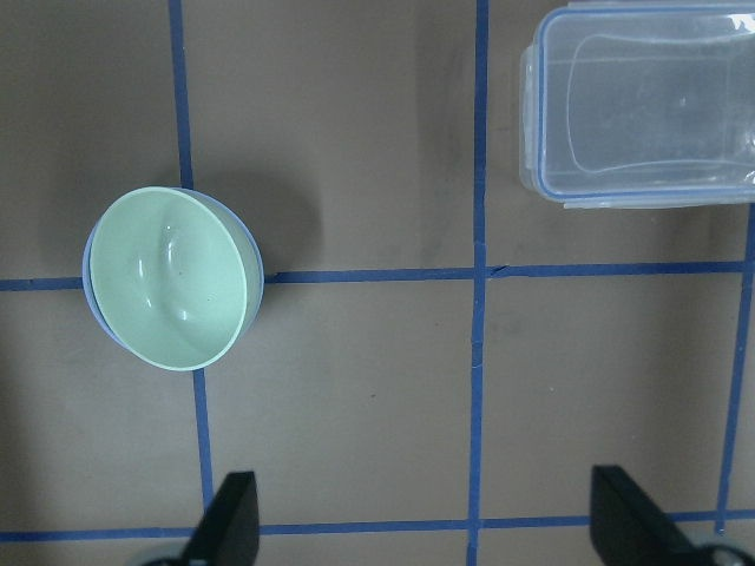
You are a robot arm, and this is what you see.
Q: to point at the green bowl @ (x=174, y=260) how must the gripper move in left right and up down
A) 7 inches left / 2 inches up B) 7 inches right / 2 inches up C) 7 inches left / 2 inches down D) 7 inches right / 2 inches down
A: A
Q: What's the remaining forward stroke to the green bowl @ (x=174, y=260)?
A) 12 inches B) 18 inches
A: A
